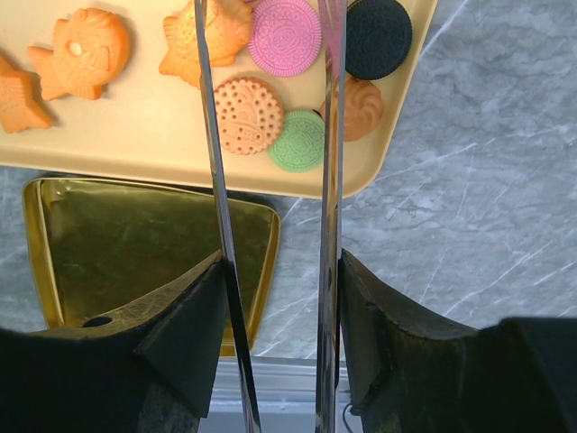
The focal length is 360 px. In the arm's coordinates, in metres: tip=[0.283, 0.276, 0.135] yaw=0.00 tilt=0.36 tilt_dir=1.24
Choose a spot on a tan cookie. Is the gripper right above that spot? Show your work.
Tan cookie: pixel (249, 108)
Spot straight below the gripper: (269, 160)
Offset right in the picture ≈ -0.011 m
Offset up in the picture ≈ 0.037 m
Picture right, in the arm's axes = (cos(yaw), sin(yaw)) = (cos(0.00), sin(0.00)) = (1.000, 0.000)
Picture up, in the arm's axes = (-sin(yaw), cos(yaw)) = (0.000, 1.000)
Move = offset right × picture right + offset up × picture up = -0.011 × (1.000, 0.000) + 0.037 × (0.000, 1.000) = (-0.011, 0.037) m
Target = tip + move = (0.283, 0.276) + (-0.011, 0.037) = (0.272, 0.313) m
Length of the move = √((-0.011)² + 0.037²) = 0.039 m
Lined up (within 0.02 m)? 0.039 ≥ 0.02, so no
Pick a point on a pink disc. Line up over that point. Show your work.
Pink disc: pixel (285, 42)
Spot straight below the gripper: (269, 160)
Offset right in the picture ≈ 0.013 m
Offset up in the picture ≈ 0.073 m
Picture right, in the arm's axes = (cos(yaw), sin(yaw)) = (cos(0.00), sin(0.00)) = (1.000, 0.000)
Picture up, in the arm's axes = (-sin(yaw), cos(yaw)) = (0.000, 1.000)
Move = offset right × picture right + offset up × picture up = 0.013 × (1.000, 0.000) + 0.073 × (0.000, 1.000) = (0.013, 0.073) m
Target = tip + move = (0.283, 0.276) + (0.013, 0.073) = (0.296, 0.349) m
Length of the move = √(0.013² + 0.073²) = 0.074 m
Already lined up (within 0.02 m)? 0.074 ≥ 0.02, so no
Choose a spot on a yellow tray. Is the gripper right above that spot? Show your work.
Yellow tray: pixel (142, 133)
Spot straight below the gripper: (269, 160)
Offset right in the picture ≈ -0.081 m
Offset up in the picture ≈ 0.021 m
Picture right, in the arm's axes = (cos(yaw), sin(yaw)) = (cos(0.00), sin(0.00)) = (1.000, 0.000)
Picture up, in the arm's axes = (-sin(yaw), cos(yaw)) = (0.000, 1.000)
Move = offset right × picture right + offset up × picture up = -0.081 × (1.000, 0.000) + 0.021 × (0.000, 1.000) = (-0.081, 0.021) m
Target = tip + move = (0.283, 0.276) + (-0.081, 0.021) = (0.202, 0.297) m
Length of the move = √((-0.081)² + 0.021²) = 0.084 m
Lined up (within 0.02 m)? 0.084 ≥ 0.02, so no
